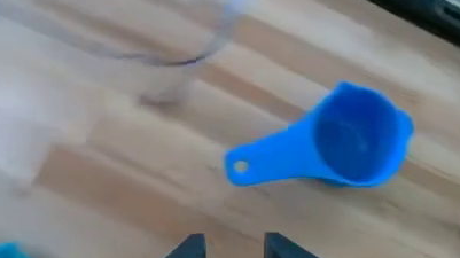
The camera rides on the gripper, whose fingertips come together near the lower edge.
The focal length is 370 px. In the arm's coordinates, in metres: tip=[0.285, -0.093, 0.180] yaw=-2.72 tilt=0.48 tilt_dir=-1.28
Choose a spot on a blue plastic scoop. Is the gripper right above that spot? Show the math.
Blue plastic scoop: pixel (340, 145)
Going straight down, the gripper lands at: (202, 235)
Offset right in the image: about 0.119 m
Offset up in the image: about 0.078 m
Image right, in the arm's axes = (cos(yaw), sin(yaw)) = (cos(-2.72), sin(-2.72)) = (-0.912, -0.409)
Image up, in the arm's axes = (-sin(yaw), cos(yaw)) = (0.409, -0.912)
Move = offset right * image right + offset up * image up = 0.119 * (-0.912, -0.409) + 0.078 * (0.409, -0.912) = (-0.077, -0.120) m
Target = tip + move = (0.285, -0.093) + (-0.077, -0.120) = (0.208, -0.213) m
Distance to move = sqrt((-0.077)^2 + (-0.120)^2) = 0.143 m
Lined up (within 0.02 m)? 0.143 >= 0.02, so no
